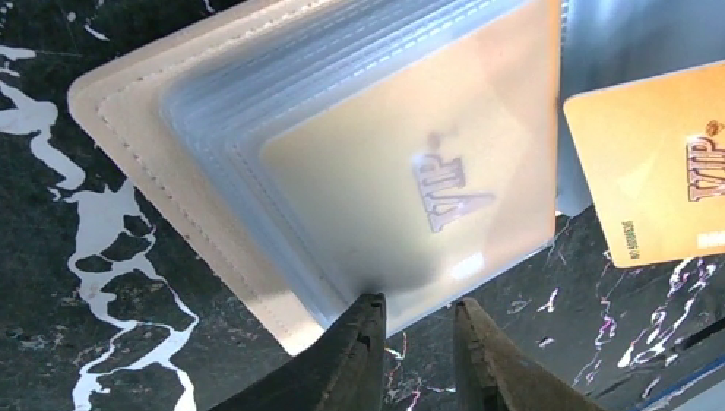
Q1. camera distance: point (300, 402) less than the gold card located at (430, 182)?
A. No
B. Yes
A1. B

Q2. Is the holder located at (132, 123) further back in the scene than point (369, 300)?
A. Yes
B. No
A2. B

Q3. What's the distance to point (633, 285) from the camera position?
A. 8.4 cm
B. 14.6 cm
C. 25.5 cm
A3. C

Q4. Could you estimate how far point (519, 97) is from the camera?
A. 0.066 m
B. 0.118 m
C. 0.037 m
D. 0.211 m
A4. B

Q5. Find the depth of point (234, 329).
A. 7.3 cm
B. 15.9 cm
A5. B

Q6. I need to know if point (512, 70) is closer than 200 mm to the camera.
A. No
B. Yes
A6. B

